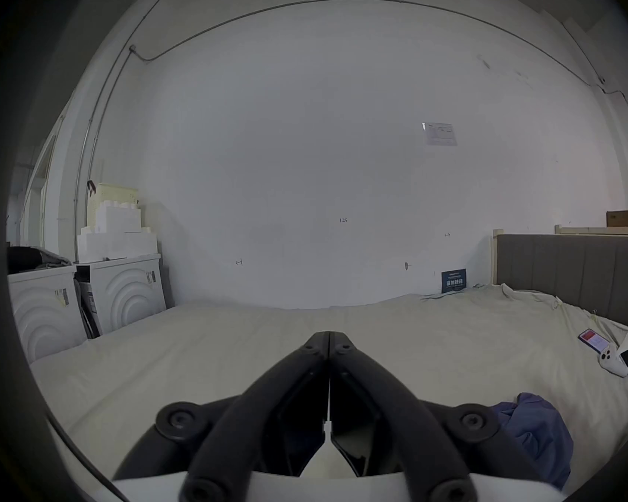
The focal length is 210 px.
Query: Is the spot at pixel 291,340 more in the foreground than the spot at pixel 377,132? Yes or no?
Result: Yes.
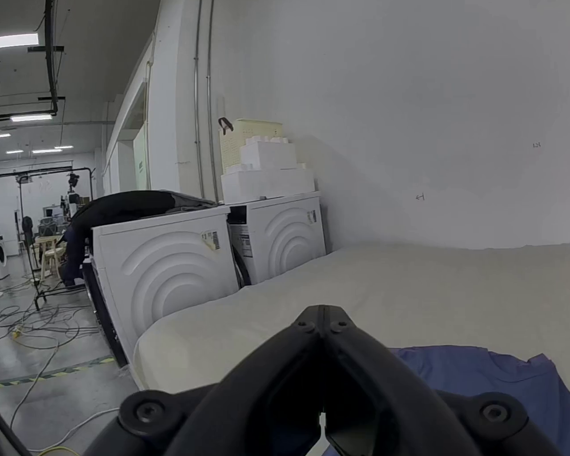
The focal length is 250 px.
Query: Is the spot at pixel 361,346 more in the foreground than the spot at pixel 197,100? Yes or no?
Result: Yes.
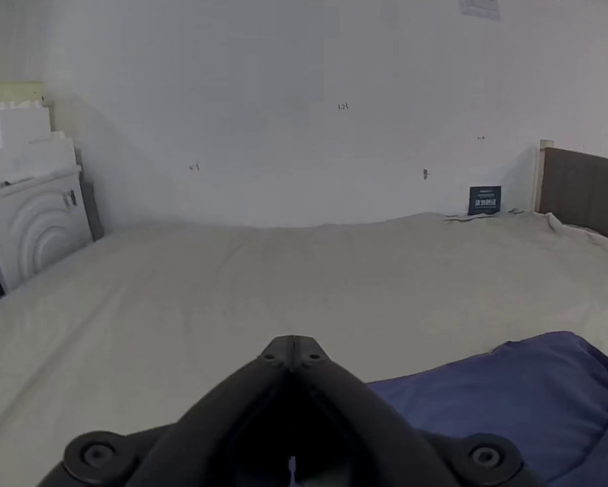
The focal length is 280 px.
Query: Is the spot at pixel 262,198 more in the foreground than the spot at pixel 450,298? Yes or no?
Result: No.
